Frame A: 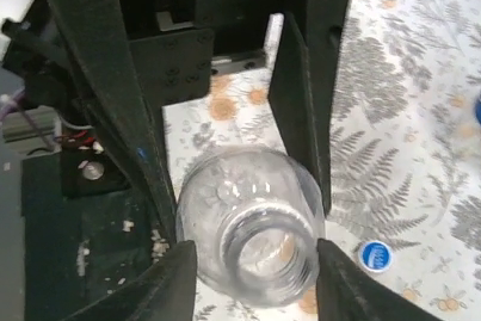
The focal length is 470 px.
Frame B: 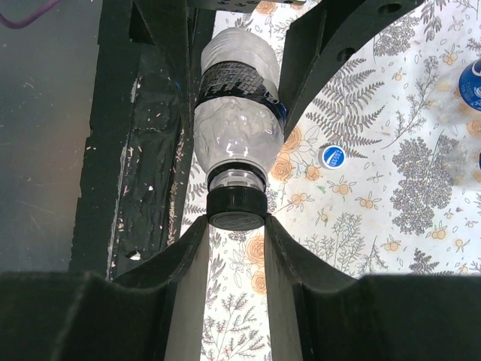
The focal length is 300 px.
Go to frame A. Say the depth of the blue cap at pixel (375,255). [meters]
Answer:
0.405
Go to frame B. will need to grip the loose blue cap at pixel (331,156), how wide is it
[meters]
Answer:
0.029
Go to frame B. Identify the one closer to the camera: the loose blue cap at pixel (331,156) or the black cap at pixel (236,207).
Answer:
black cap
